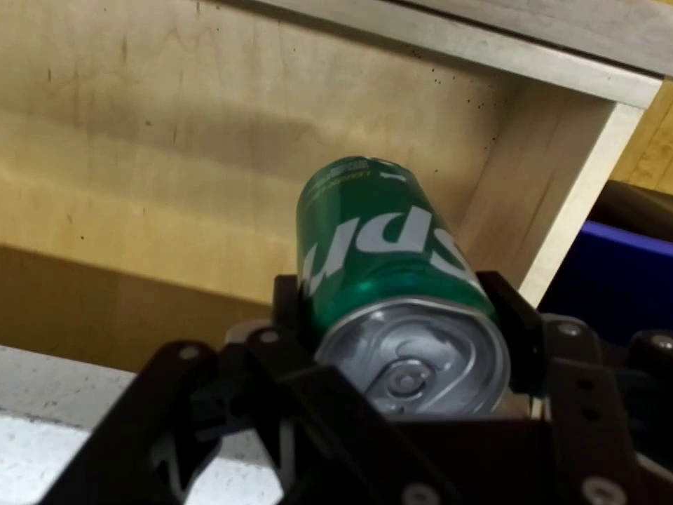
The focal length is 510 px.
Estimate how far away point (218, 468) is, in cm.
20.4
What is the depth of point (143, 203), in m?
0.32
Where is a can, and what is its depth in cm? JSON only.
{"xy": [399, 311], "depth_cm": 12.4}
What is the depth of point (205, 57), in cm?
27.6
